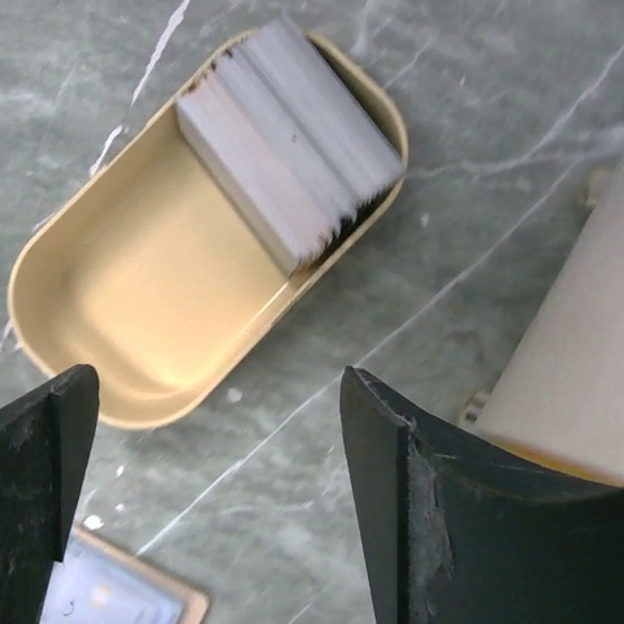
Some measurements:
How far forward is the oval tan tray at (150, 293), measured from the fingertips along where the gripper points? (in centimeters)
10.7 centimeters
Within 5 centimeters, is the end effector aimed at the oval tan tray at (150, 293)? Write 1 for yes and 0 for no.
0
